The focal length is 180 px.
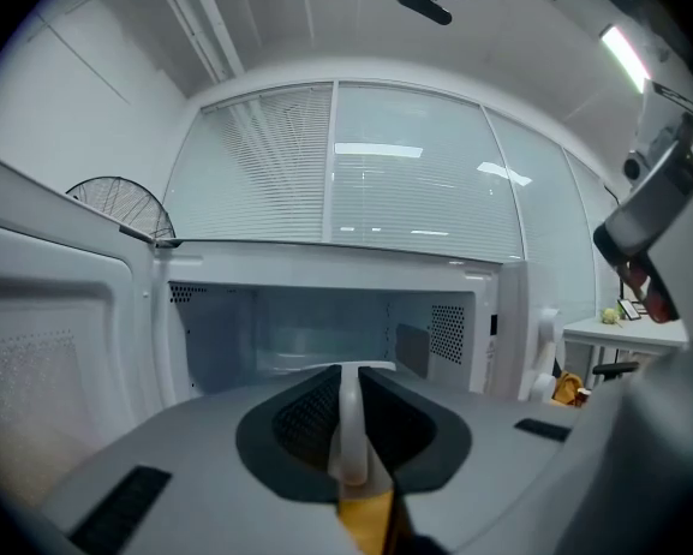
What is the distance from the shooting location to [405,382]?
3.06 inches

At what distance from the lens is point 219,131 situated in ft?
2.835

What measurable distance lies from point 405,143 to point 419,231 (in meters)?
0.526

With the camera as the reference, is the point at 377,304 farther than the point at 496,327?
Yes

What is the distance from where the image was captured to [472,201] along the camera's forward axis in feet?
2.658

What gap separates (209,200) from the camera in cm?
81.0

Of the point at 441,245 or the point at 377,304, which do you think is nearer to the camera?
the point at 377,304

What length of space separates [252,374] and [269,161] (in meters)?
0.990

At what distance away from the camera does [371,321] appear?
1.307 ft

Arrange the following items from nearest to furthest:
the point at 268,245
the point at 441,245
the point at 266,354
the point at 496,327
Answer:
the point at 268,245 < the point at 496,327 < the point at 266,354 < the point at 441,245

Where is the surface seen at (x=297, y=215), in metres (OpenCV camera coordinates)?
(-0.227, -0.287, 0.800)

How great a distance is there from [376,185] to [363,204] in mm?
126

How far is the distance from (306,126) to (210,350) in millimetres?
1172

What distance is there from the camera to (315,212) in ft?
2.626

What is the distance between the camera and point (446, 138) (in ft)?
2.793

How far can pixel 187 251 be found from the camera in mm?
115

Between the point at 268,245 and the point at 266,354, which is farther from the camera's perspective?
the point at 266,354

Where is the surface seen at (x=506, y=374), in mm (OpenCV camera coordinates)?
(170, 103, 141)

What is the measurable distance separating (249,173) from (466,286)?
1081 millimetres

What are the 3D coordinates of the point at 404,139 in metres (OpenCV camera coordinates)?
(0.319, -0.766, 0.843)

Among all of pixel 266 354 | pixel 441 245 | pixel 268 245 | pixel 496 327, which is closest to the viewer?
pixel 268 245

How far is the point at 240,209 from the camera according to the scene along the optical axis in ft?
2.637

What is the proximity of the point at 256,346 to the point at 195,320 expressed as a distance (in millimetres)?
248
